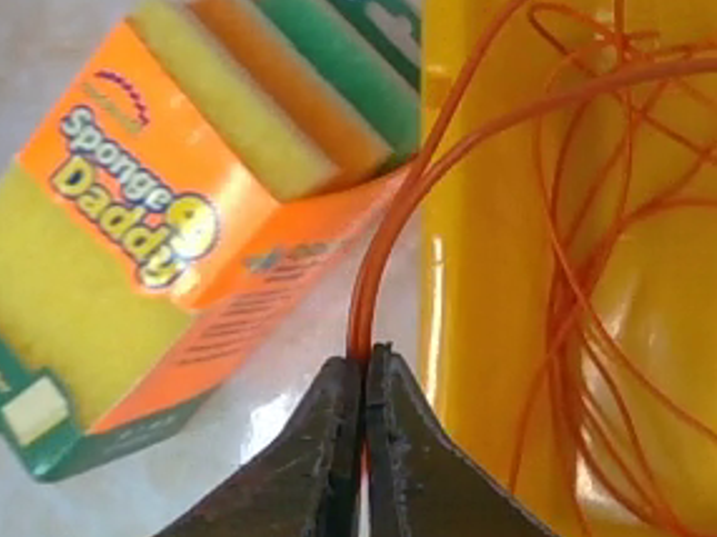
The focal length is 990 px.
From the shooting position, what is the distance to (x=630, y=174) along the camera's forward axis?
0.876 feet

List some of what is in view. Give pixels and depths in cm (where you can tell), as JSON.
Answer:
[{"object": "thin orange-red cable", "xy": [407, 194]}, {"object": "Sponge Daddy box", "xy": [164, 224], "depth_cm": 25.9}]

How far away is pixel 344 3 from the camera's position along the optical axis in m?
0.304

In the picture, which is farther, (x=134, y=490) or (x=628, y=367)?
(x=134, y=490)

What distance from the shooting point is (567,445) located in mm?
277

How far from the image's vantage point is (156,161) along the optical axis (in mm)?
258

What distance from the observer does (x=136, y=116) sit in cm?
26.0

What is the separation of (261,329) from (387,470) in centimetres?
21.4

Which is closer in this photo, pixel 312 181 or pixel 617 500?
pixel 312 181

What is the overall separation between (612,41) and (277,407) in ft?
0.523

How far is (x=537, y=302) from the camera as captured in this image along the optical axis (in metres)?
0.267

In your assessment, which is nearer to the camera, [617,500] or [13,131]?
[617,500]

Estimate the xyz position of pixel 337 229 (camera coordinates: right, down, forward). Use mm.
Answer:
(-6, -11, 276)

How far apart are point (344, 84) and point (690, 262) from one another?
0.357ft

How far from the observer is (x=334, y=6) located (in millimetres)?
305

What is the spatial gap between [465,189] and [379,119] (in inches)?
2.79

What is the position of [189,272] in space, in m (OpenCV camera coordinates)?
(-0.044, 0.001, 0.257)

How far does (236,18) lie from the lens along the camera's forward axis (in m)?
0.274
